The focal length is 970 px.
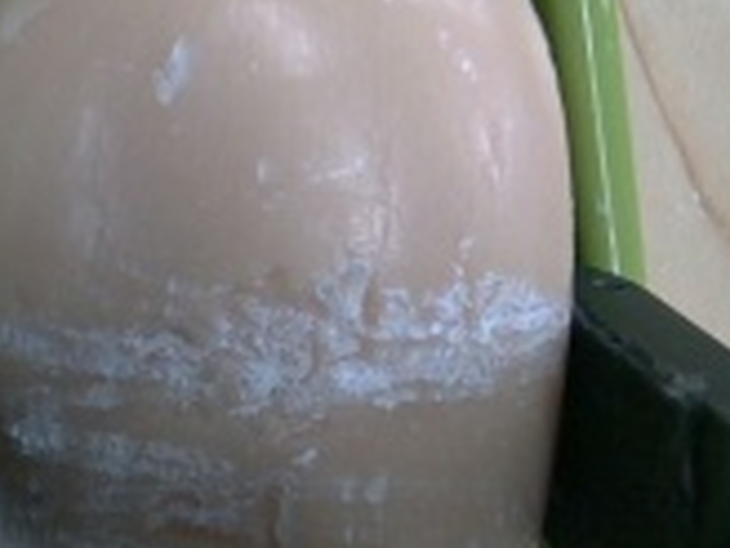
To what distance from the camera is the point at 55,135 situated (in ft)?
0.227

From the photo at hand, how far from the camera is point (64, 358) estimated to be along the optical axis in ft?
0.236

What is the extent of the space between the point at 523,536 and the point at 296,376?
28 mm

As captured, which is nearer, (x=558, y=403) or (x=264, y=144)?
(x=264, y=144)

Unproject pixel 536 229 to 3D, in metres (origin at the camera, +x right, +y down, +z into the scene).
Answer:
(0.013, -0.003, 0.080)

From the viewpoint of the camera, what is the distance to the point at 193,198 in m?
0.069

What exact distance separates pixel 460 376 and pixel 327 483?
13mm

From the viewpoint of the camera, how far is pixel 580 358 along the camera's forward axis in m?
0.090

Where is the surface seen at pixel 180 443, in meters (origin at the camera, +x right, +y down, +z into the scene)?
(-0.014, 0.013, 0.074)

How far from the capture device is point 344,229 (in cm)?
7.2

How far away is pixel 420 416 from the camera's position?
7.8cm

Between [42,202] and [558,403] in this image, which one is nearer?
[42,202]

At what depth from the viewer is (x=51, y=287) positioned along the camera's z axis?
71mm

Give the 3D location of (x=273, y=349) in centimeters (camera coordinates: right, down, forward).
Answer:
(-0.7, 0.6, 7.3)

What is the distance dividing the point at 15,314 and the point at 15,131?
1.4cm

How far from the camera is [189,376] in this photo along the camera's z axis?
72 millimetres

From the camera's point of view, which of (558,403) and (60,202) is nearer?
(60,202)

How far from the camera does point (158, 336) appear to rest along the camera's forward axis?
0.234 feet

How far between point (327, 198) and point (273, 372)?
1.4 centimetres

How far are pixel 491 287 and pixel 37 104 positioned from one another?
37 mm
